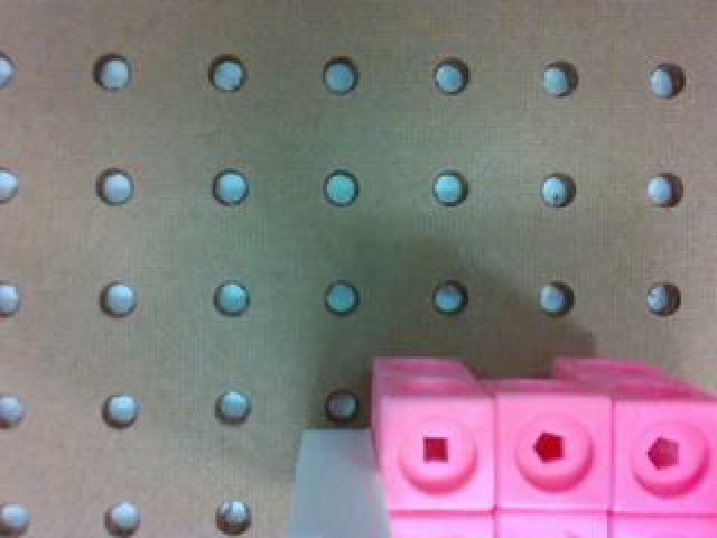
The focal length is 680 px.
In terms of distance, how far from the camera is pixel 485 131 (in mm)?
159

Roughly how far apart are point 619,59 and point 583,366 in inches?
2.81

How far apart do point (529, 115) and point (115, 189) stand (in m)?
0.096

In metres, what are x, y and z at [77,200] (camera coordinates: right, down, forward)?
(-0.063, -0.015, 0.155)

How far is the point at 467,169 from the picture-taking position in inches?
6.27

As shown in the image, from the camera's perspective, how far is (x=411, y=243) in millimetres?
160

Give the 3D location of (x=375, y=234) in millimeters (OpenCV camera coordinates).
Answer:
(4, -8, 159)

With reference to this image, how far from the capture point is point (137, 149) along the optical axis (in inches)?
6.10

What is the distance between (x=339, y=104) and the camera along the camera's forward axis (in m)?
0.157

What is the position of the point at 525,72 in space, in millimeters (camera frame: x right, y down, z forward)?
(38, -45, 159)

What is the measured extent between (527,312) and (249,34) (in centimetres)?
9.0

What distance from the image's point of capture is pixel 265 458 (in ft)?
0.526

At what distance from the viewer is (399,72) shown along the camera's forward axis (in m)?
0.157

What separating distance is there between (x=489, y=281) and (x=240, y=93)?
2.82 inches

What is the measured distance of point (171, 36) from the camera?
15.4 centimetres

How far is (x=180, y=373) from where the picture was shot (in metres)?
0.158

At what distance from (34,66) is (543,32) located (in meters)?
0.114
